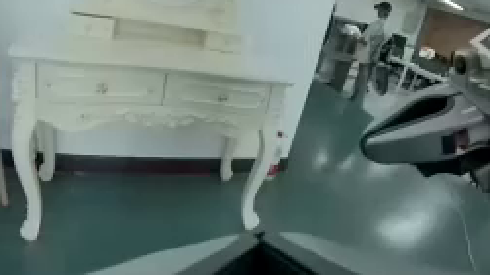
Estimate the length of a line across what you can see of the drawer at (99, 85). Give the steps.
Actual span: about 41.0 cm
Edge pixels: (37, 83), (163, 88)
Span in pixels = sqrt((163 - 37)^2 + (88 - 83)^2) = 126 px
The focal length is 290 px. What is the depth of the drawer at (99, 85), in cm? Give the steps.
Depth = focal length * actual span / span in pixels = 290 * 41.0 / 126 = 94.4 cm
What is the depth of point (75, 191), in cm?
132.6
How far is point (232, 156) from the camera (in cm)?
168.9
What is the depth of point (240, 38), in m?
1.323
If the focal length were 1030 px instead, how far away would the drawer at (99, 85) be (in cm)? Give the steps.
Depth = focal length * actual span / span in pixels = 1030 * 41.0 / 126 = 335.2 cm
